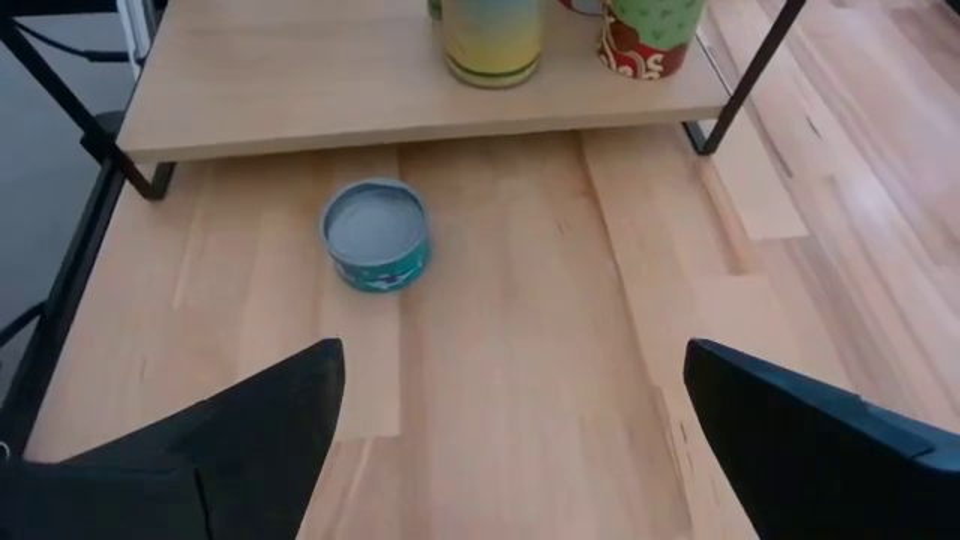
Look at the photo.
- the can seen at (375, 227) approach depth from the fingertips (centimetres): 18.6
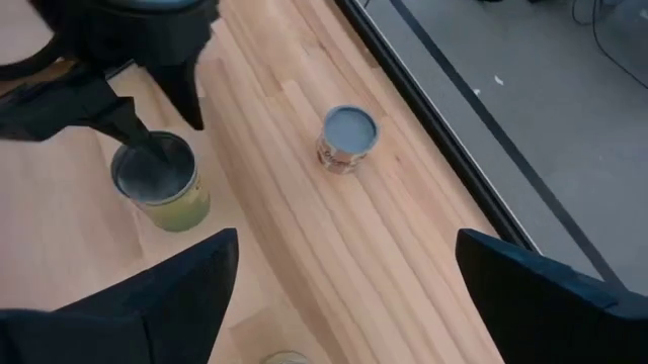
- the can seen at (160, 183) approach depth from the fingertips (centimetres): 16.2
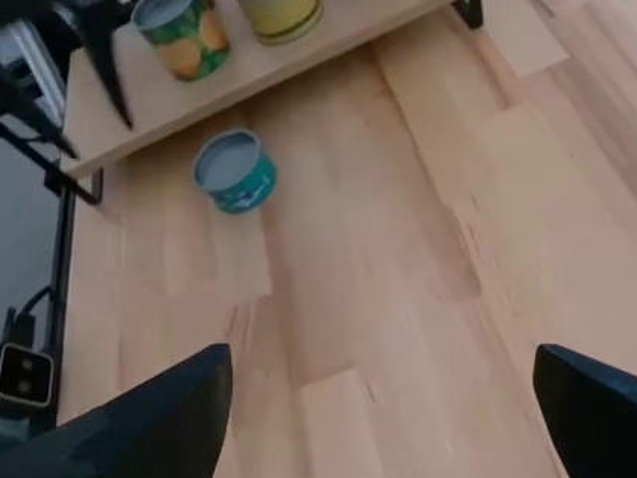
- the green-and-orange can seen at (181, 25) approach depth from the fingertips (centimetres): 37.2
